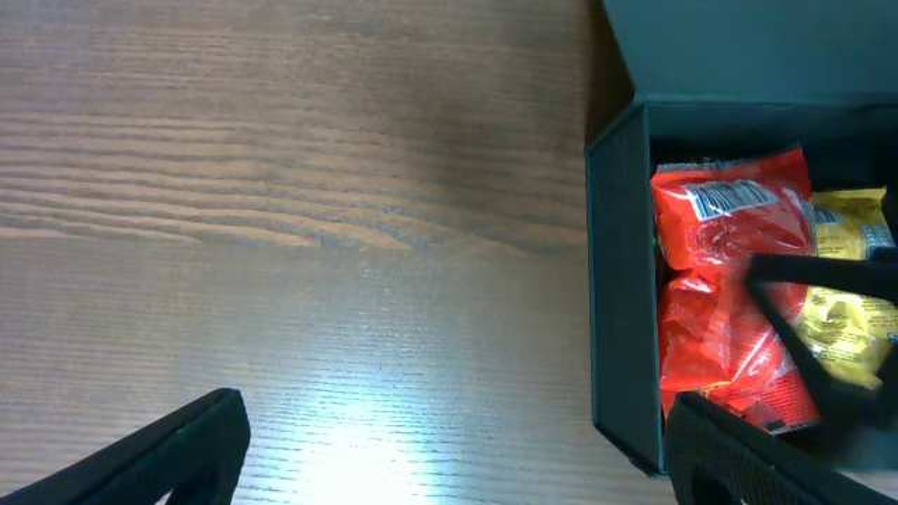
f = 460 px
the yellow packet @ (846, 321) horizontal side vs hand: Right
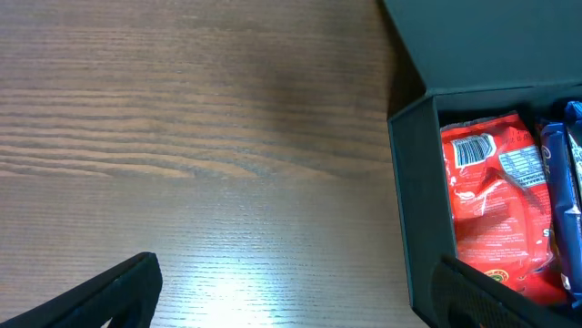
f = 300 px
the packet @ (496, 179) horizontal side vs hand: Right
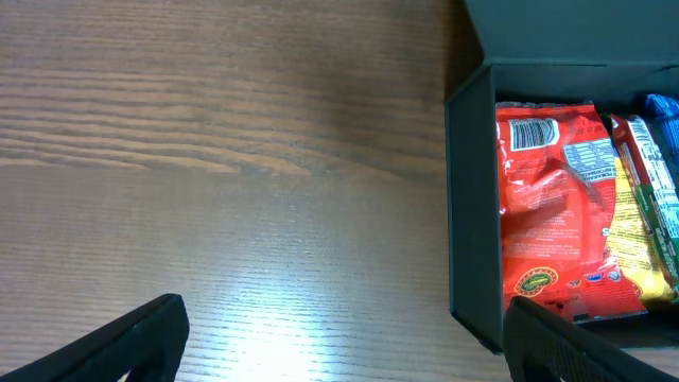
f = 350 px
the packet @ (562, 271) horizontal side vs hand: Right
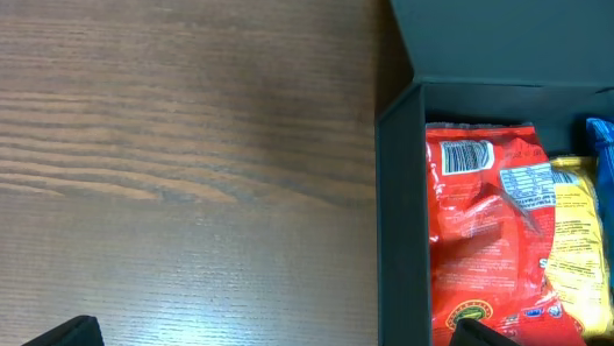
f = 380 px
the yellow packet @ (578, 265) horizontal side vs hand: Right
